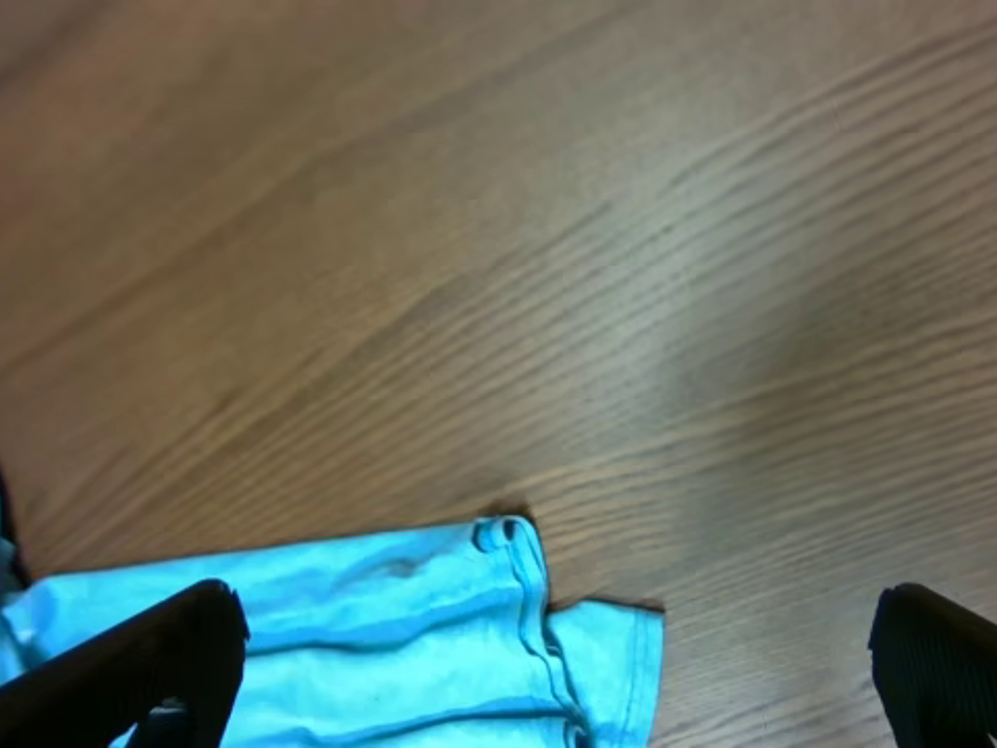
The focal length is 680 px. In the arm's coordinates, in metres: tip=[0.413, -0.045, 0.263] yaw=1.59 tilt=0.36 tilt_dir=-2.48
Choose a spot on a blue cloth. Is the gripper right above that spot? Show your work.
Blue cloth: at (412, 653)
Spot straight below the gripper: (674, 369)
Error right in the image ~ -0.148 m
Error up in the image ~ -0.174 m
Image right, in the arm's axes = (cos(yaw), sin(yaw)) = (cos(1.59), sin(1.59)) = (-0.019, 1.000)
Image up, in the arm's axes = (-sin(yaw), cos(yaw)) = (-1.000, -0.019)
Move = error right * image right + error up * image up = -0.148 * (-0.019, 1.000) + (-0.174) * (-1.000, -0.019) = (0.177, -0.145) m
Target = tip + move = (0.413, -0.045) + (0.177, -0.145) = (0.590, -0.190) m
Length of the move = sqrt(0.177**2 + (-0.145)**2) = 0.229 m
Lined up (within 0.02 m)? 0.229 >= 0.02, so no
